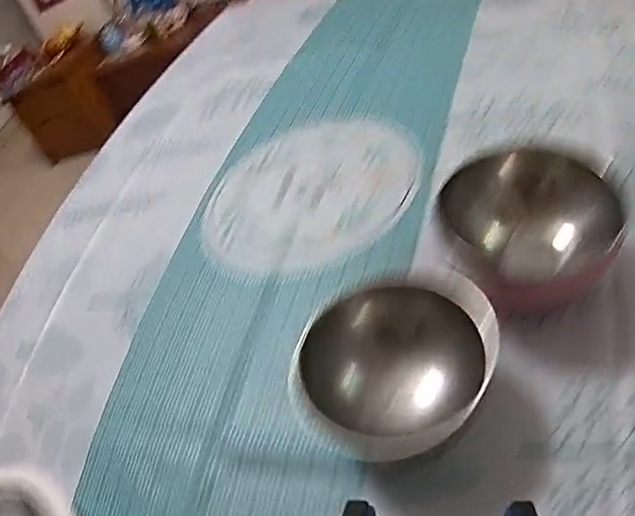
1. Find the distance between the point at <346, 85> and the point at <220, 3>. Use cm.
200.5 cm
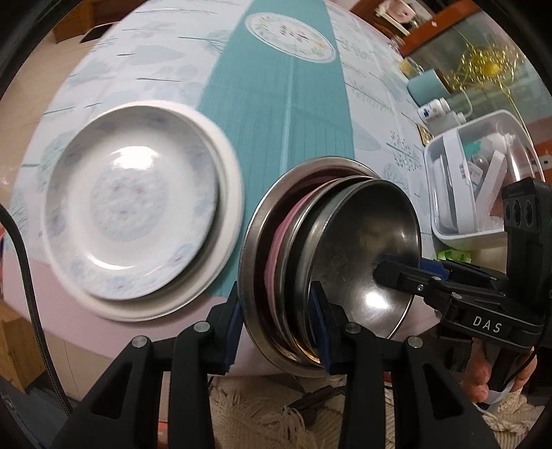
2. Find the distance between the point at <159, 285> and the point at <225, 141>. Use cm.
15.1 cm
